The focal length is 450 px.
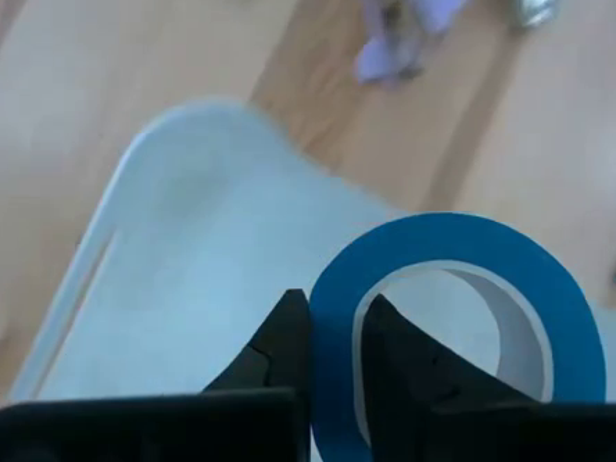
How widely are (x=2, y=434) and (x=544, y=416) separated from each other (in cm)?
4.3

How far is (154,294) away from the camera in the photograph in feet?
0.594

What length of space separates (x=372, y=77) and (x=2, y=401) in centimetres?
20.0

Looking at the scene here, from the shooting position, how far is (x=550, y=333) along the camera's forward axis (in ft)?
0.318

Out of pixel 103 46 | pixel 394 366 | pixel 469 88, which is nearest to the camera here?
pixel 394 366

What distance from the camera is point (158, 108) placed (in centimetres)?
17.5

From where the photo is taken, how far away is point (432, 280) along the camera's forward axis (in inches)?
8.32

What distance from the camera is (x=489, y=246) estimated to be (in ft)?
0.323

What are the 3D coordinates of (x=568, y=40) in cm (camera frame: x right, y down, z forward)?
(12.7, -9.3, 22.0)

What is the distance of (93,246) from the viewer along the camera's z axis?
17.4cm

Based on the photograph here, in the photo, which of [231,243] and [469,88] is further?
[469,88]

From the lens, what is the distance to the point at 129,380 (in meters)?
0.182

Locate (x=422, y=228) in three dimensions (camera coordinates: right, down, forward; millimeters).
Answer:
(25, -1, 98)

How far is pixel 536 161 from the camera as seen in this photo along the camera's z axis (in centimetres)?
22.2

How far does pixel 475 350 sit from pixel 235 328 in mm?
118

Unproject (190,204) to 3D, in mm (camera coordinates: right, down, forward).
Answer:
(-47, -11, 181)

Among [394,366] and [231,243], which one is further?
[231,243]

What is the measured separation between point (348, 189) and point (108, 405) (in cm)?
17.0

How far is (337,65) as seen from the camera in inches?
7.54

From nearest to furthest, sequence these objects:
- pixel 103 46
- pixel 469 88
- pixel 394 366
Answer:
1. pixel 394 366
2. pixel 103 46
3. pixel 469 88

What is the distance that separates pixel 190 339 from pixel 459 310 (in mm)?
126

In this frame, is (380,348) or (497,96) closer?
(380,348)
